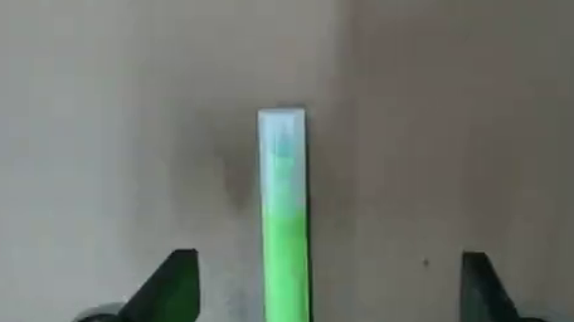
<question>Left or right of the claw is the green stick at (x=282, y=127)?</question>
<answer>left</answer>
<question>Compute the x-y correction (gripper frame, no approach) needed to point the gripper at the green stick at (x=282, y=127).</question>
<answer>left 17 mm and up 42 mm</answer>
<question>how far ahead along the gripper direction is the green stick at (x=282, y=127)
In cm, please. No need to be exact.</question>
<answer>1 centimeter</answer>
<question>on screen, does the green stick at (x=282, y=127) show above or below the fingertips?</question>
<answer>above</answer>
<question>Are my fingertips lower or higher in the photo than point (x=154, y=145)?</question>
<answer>lower</answer>
